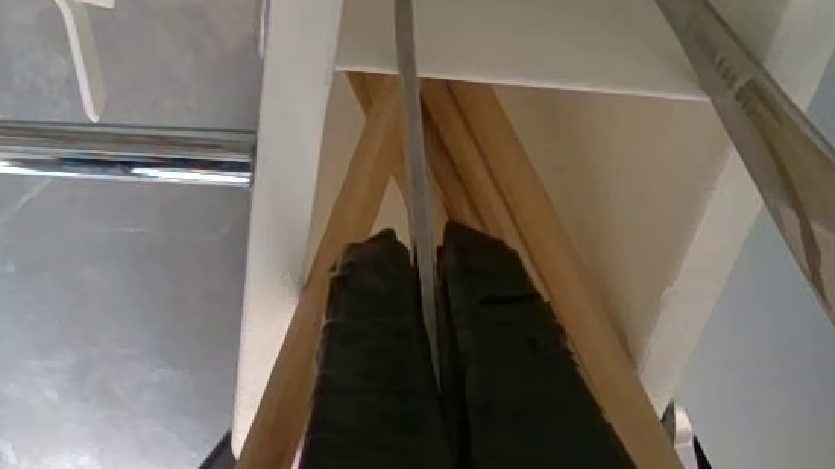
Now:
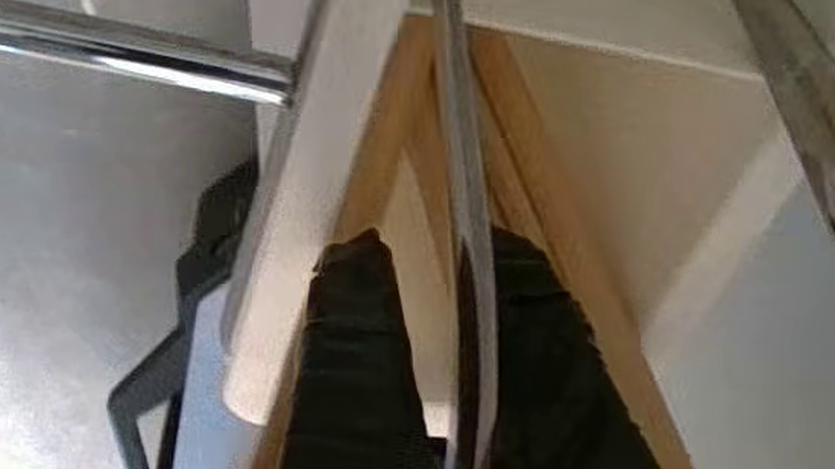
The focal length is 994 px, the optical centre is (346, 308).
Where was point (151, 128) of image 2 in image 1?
[201, 214]
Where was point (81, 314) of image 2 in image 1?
[161, 406]
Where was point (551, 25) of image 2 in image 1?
[488, 75]
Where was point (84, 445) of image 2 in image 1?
out of view
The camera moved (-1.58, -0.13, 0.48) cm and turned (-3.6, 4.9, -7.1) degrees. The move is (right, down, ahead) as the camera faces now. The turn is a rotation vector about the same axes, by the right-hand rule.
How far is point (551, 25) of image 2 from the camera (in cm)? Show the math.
In image 1: (488, 75)
Lens distortion: small
With the camera's turn undone = (488, 75) rotated by (3.6, -4.9, 7.1) degrees = (436, 25)
Disparity in x = 436 - 551 = -115 px
Pixels from centre = 436 - 346 = 90 px
Depth = (focal length × move right - pixels from centre × move ahead) / disparity = (994 × (-1.58) - 90 × 0.48) / (-115) = (-1570.52 - 43.2) / (-115) = -1613.72 / (-115) = 14.0 cm
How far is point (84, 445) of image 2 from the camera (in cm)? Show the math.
In image 1: out of view, so can't triangulate
Estimated depth ≈ 109.7 cm
